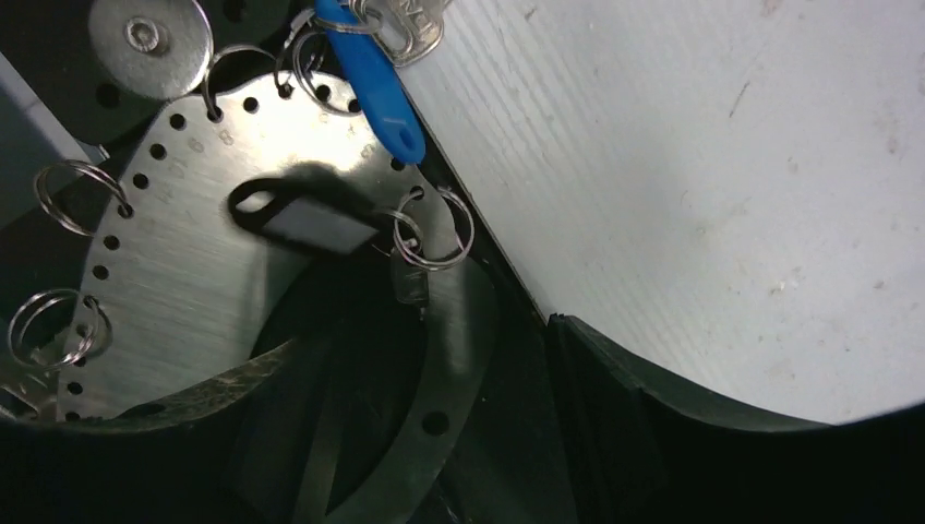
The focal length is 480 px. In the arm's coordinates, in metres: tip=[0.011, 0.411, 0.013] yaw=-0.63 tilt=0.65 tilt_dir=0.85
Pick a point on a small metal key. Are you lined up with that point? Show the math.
Small metal key: at (409, 287)
Going straight down, the gripper lands at: (449, 319)
Offset right in the image ≈ -0.012 m
Offset up in the image ≈ 0.011 m
Image right, in the arm's axes = (cos(yaw), sin(yaw)) = (cos(-0.63), sin(-0.63)) = (0.808, -0.589)
Image up, in the arm's axes = (-sin(yaw), cos(yaw)) = (0.589, 0.808)
Move = offset right × image right + offset up × image up = -0.012 × (0.808, -0.589) + 0.011 × (0.589, 0.808) = (-0.003, 0.016) m
New position = tip + move = (0.011, 0.411) + (-0.003, 0.016) = (0.008, 0.427) m
Length of the move = √((-0.003)² + 0.016²) = 0.016 m
Lined up (within 0.02 m)? 0.016 < 0.02, so yes
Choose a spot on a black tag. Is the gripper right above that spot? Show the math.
Black tag: at (311, 224)
Going straight down, the gripper lands at: (449, 319)
Offset right in the image ≈ -0.040 m
Offset up in the image ≈ 0.031 m
Image right, in the arm's axes = (cos(yaw), sin(yaw)) = (cos(-0.63), sin(-0.63)) = (0.808, -0.589)
Image up, in the arm's axes = (-sin(yaw), cos(yaw)) = (0.589, 0.808)
Move = offset right × image right + offset up × image up = -0.040 × (0.808, -0.589) + 0.031 × (0.589, 0.808) = (-0.014, 0.049) m
New position = tip + move = (0.011, 0.411) + (-0.014, 0.049) = (-0.003, 0.460) m
Length of the move = √((-0.014)² + 0.049²) = 0.051 m
Lined up (within 0.02 m)? 0.051 ≥ 0.02, so no
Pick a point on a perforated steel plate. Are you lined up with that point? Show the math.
Perforated steel plate: at (165, 273)
Going straight down, the gripper lands at: (449, 319)
Offset right in the image ≈ -0.083 m
Offset up in the image ≈ 0.017 m
Image right, in the arm's axes = (cos(yaw), sin(yaw)) = (cos(-0.63), sin(-0.63)) = (0.808, -0.589)
Image up, in the arm's axes = (-sin(yaw), cos(yaw)) = (0.589, 0.808)
Move = offset right × image right + offset up × image up = -0.083 × (0.808, -0.589) + 0.017 × (0.589, 0.808) = (-0.057, 0.063) m
New position = tip + move = (0.011, 0.411) + (-0.057, 0.063) = (-0.046, 0.474) m
Length of the move = √((-0.057)² + 0.063²) = 0.085 m
Lined up (within 0.02 m)? 0.085 ≥ 0.02, so no
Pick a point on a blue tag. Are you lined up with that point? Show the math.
Blue tag: at (371, 76)
Going straight down, the gripper lands at: (449, 319)
Offset right in the image ≈ -0.021 m
Offset up in the image ≈ 0.071 m
Image right, in the arm's axes = (cos(yaw), sin(yaw)) = (cos(-0.63), sin(-0.63)) = (0.808, -0.589)
Image up, in the arm's axes = (-sin(yaw), cos(yaw)) = (0.589, 0.808)
Move = offset right × image right + offset up × image up = -0.021 × (0.808, -0.589) + 0.071 × (0.589, 0.808) = (0.025, 0.070) m
New position = tip + move = (0.011, 0.411) + (0.025, 0.070) = (0.036, 0.481) m
Length of the move = √(0.025² + 0.070²) = 0.074 m
Lined up (within 0.02 m)? 0.074 ≥ 0.02, so no
